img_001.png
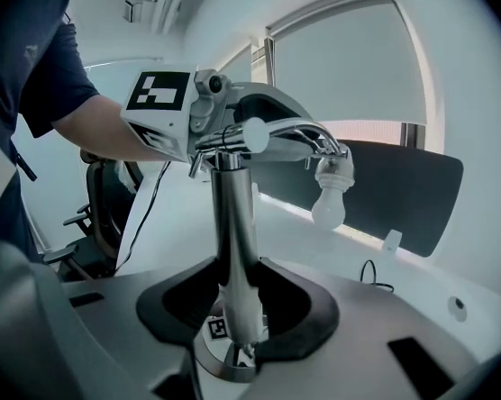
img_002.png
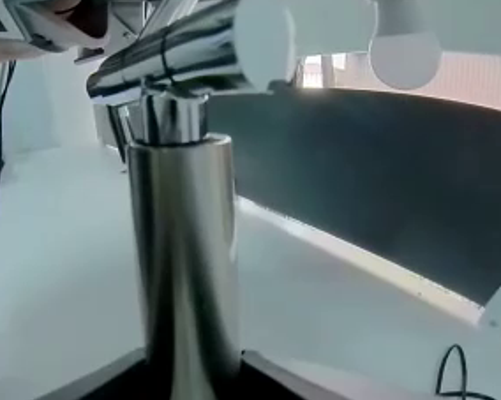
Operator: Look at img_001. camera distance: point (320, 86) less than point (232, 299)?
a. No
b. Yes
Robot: a.
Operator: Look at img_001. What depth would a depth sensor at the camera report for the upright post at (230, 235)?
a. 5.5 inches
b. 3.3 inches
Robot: b.
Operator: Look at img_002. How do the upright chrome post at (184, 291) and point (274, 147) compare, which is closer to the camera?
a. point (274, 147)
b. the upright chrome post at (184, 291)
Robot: b.
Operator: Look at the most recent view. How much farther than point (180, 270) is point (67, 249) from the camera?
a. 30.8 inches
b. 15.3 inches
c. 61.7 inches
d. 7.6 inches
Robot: b.
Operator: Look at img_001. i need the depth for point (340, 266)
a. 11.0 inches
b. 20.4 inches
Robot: a.
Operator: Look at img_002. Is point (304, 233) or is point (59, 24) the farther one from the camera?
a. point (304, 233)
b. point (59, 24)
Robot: a.
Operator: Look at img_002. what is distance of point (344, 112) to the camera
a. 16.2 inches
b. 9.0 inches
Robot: a.
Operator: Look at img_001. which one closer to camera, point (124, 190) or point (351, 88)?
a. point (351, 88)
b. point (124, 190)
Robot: a.
